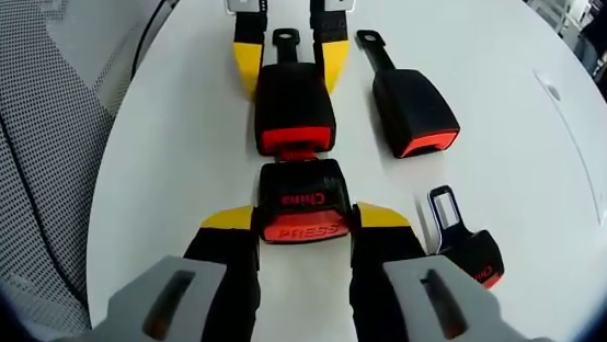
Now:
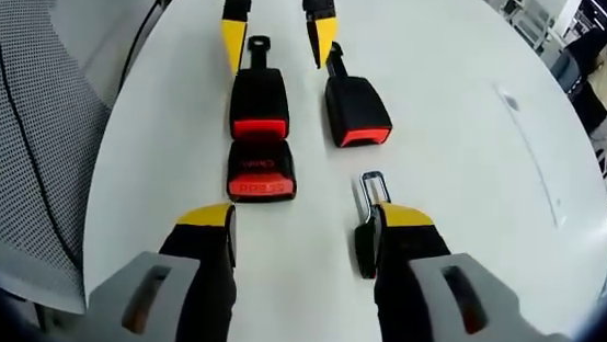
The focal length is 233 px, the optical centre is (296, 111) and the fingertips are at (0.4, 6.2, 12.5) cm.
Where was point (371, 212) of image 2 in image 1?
[442, 237]
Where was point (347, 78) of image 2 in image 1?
[398, 71]
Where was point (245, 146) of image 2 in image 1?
[281, 168]
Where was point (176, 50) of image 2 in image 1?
[187, 52]
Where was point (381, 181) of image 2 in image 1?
[451, 197]
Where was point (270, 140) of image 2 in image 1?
[312, 157]
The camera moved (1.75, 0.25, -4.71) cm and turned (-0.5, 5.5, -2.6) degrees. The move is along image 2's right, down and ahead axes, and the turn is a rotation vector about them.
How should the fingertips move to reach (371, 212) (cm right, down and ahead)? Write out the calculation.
Match in image 1: (442, 237)
Lens distortion: too large to triangulate
Depth ≈ 17.0 cm
Right of the camera ≈ 6.1 cm
Down from the camera ≈ 8.2 cm
Offset = (right, down, depth) - fingertips = (6.1, 8.2, 17.0) - (0.4, 6.2, 12.5) = (5.7, 2.0, 4.5) cm
Would the fingertips close on that exact spot? no
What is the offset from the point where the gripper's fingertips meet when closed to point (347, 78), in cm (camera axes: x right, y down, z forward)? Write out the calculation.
Match in image 1: (398, 71)
Lens distortion: too large to triangulate
Depth ≈ 23.4 cm
Right of the camera ≈ 5.3 cm
Down from the camera ≈ -3.4 cm
Offset = (right, down, depth) - fingertips = (5.3, -3.4, 23.4) - (0.4, 6.2, 12.5) = (4.9, -9.6, 10.9) cm
Would the fingertips close on that exact spot? no
